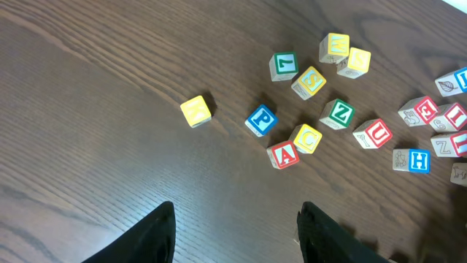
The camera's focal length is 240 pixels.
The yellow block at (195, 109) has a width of 3.0 centimeters.
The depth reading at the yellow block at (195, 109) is 30.2 centimeters.
